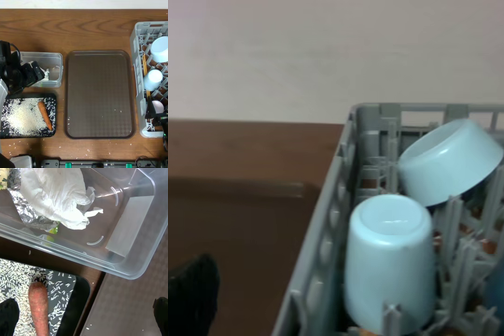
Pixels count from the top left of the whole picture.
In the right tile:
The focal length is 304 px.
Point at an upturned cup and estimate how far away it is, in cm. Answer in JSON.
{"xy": [390, 257], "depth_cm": 19.4}
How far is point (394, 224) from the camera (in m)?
0.204
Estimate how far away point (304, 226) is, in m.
0.357
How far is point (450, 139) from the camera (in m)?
0.293
